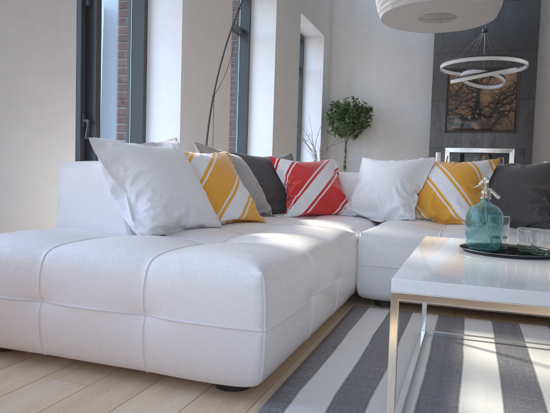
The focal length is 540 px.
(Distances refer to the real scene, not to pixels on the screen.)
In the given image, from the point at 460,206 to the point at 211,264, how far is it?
2009mm

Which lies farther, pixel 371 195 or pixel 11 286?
pixel 371 195

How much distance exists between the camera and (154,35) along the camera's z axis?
471 cm

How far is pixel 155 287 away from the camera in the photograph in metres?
1.70

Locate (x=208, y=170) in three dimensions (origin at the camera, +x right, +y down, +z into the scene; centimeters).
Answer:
(-34, -18, 273)

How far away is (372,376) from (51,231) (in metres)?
1.34

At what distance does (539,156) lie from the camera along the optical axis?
27.1ft

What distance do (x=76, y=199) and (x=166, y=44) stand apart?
2.63 m

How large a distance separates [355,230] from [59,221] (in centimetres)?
149

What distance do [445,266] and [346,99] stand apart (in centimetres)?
748

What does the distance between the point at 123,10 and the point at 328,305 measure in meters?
3.47

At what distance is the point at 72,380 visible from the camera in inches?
70.0

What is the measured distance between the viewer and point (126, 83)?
4684 millimetres

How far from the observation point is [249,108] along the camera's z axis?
6.90 m

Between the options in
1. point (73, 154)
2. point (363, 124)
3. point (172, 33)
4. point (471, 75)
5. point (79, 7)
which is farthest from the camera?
point (363, 124)

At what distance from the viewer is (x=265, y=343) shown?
1.58 m

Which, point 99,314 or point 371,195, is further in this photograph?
point 371,195

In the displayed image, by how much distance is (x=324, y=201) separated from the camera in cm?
352

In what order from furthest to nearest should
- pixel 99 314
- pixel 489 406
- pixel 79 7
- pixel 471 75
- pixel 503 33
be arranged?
pixel 503 33 → pixel 471 75 → pixel 79 7 → pixel 99 314 → pixel 489 406

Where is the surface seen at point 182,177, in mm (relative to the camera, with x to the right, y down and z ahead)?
(-412, -129, 2399)

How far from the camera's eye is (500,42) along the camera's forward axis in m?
8.08

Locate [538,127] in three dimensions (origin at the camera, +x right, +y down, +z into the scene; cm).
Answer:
(407, -122, 823)
